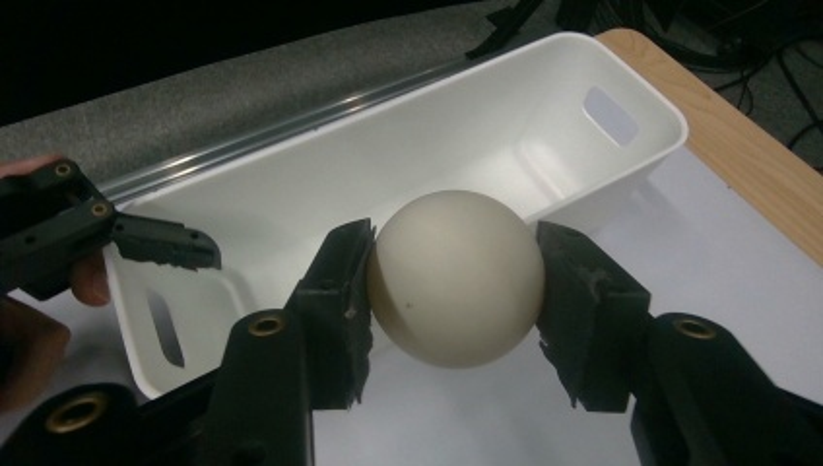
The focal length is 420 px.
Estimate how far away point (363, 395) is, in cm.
24.1
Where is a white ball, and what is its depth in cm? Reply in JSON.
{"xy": [488, 278], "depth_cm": 8.1}
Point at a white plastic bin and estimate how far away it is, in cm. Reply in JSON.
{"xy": [540, 131], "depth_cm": 31.1}
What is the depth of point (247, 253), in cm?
25.7
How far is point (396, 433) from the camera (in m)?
0.232
